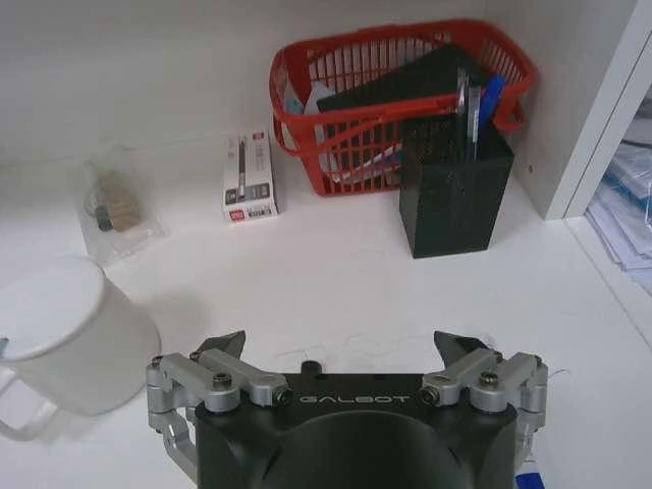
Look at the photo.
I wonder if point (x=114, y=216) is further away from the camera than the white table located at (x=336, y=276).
Yes.
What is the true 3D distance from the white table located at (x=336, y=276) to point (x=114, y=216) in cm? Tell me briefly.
26.8 cm or so.
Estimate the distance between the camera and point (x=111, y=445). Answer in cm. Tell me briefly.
Roughly 29.6 cm from the viewpoint.
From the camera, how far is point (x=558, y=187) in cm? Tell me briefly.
Roughly 36.3 cm.
